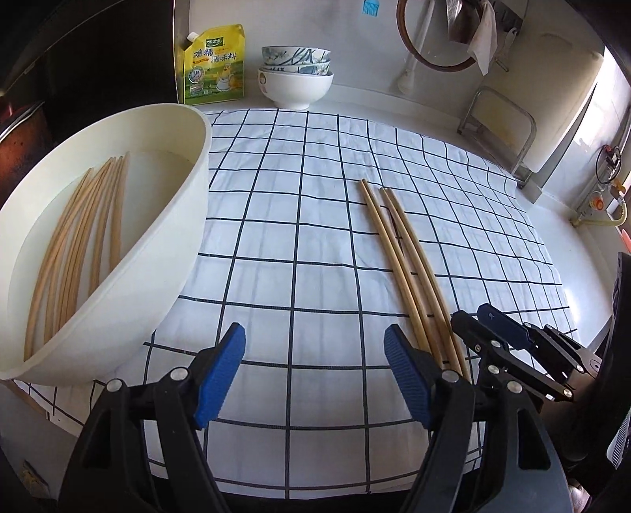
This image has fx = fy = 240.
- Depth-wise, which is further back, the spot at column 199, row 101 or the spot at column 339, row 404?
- The spot at column 199, row 101
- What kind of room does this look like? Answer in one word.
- Kitchen
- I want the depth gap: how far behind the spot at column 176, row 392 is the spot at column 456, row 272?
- About 13.9 centimetres
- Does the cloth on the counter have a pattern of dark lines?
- Yes, the white cloth has a grid of dark lines.
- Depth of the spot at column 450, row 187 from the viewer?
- About 29.1 centimetres
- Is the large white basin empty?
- No, it holds chopsticks.
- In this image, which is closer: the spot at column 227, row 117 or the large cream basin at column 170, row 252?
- The large cream basin at column 170, row 252
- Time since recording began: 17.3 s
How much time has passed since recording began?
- 17.3 seconds have passed since recording began.
